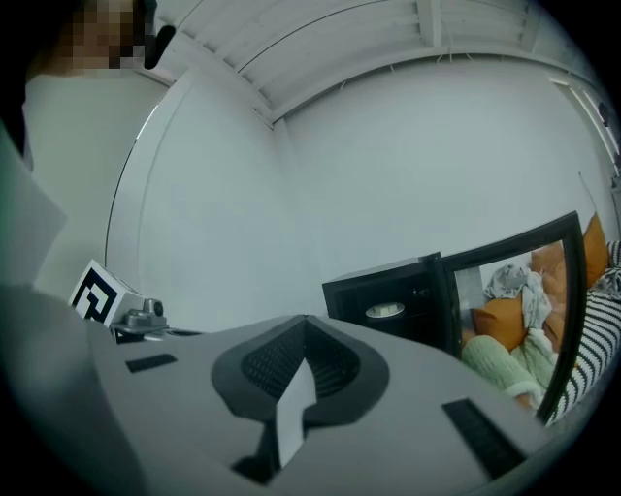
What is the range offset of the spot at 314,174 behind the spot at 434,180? Just about 377 millimeters.
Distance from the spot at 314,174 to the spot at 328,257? That's roughly 687 millimeters.
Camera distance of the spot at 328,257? Estimated at 1064 millimeters.
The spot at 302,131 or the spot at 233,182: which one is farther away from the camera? That would be the spot at 302,131.
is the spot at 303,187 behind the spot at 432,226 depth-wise Yes.
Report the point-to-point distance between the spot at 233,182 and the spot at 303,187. 608 millimeters or so.
